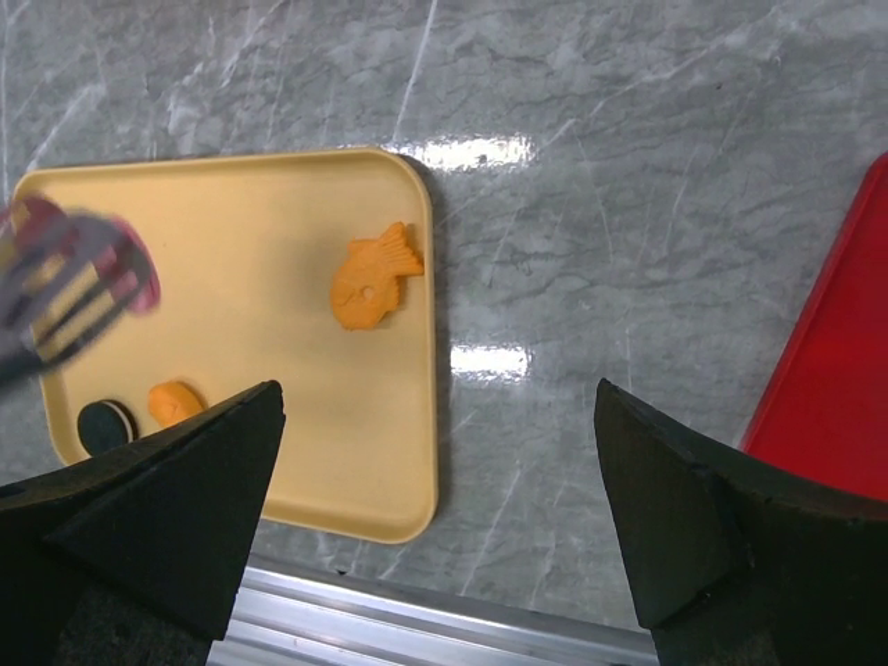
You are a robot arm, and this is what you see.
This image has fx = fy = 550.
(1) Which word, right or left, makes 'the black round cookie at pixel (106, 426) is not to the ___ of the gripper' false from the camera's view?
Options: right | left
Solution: left
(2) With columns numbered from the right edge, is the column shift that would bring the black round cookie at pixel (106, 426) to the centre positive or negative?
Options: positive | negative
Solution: negative
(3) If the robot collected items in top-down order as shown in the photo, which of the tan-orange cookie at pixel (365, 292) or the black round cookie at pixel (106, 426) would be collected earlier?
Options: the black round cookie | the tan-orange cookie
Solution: the tan-orange cookie
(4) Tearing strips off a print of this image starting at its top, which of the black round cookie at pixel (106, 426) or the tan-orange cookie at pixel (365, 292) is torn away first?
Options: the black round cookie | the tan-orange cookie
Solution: the tan-orange cookie
